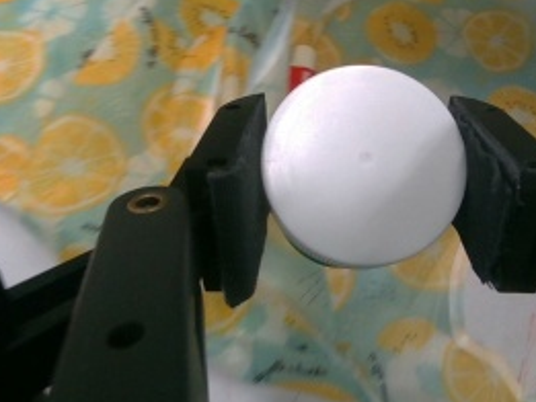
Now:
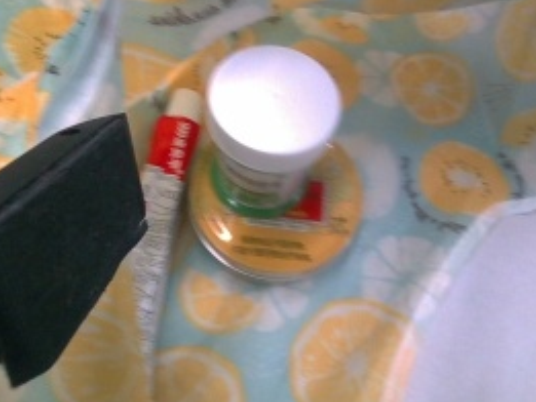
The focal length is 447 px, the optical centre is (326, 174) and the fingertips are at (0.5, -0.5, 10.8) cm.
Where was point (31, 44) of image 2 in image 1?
[192, 13]
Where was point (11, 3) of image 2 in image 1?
out of view
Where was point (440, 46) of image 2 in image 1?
[506, 3]
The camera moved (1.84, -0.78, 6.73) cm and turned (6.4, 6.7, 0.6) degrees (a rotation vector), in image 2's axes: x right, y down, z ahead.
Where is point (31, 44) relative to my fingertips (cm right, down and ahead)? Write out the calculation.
In image 1: (192, 13)
Lens distortion: small
Corrected for the turn = (192, 13) rotated by (-6.4, -6.7, -0.6) degrees = (137, 64)
Parallax in x = 137 - 31 = 106 px
Pixels from centre = 137 - 326 = -189 px
Depth = (focal length * move right - pixels from centre * move ahead) / parallax = (447 * 1.84 - (-189) * 6.73) / 106 = (822.48 - (-1271.97)) / 106 = 2094.45 / 106 = 19.8 cm
Right of the camera = (x - centre x) * depth / focal length = (31 - 326) * 19.8 / 447 = -13.1 cm
Down from the camera = (y - centre y) * depth / focal length = (44 - 174) * 19.8 / 447 = -5.8 cm
From the fingertips = (right, down, depth) - fingertips = (-13.1, -5.8, 19.8) - (0.5, -0.5, 10.8) = (-13.6, -5.3, 9.0) cm
Between the fingers? no
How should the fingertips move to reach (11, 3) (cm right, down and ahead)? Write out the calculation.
In image 1: out of view, so can't triangulate
Depth by eye ≈ 19.1 cm
Right of the camera ≈ -13.6 cm
Down from the camera ≈ -7.4 cm
From the fingertips = (right, down, depth) - fingertips = (-13.6, -7.4, 19.1) - (0.5, -0.5, 10.8) = (-14.1, -6.9, 8.3) cm
Between the fingers? no
